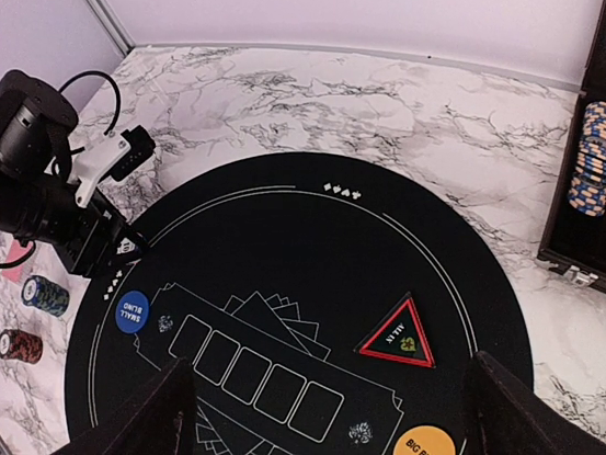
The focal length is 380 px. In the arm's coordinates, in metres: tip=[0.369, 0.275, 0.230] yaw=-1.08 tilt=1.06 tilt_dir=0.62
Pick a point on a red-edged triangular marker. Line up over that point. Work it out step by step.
Red-edged triangular marker: pixel (397, 339)
Spot straight below the gripper: (387, 400)
Gap right in the picture ≈ 0.010 m
Gap up in the picture ≈ 0.051 m
Picture right, in the arm's axes = (cos(yaw), sin(yaw)) = (cos(-1.08), sin(-1.08)) = (0.471, -0.882)
Picture up, in the arm's axes = (-sin(yaw), cos(yaw)) = (0.882, 0.471)
Move = gap right × picture right + gap up × picture up = 0.010 × (0.471, -0.882) + 0.051 × (0.882, 0.471) = (0.050, 0.015) m
Target = tip + move = (0.369, 0.275) + (0.050, 0.015) = (0.419, 0.290) m
Distance to move = √(0.050² + 0.015²) = 0.052 m
Already lined up (within 0.02 m)? 0.052 ≥ 0.02, so no
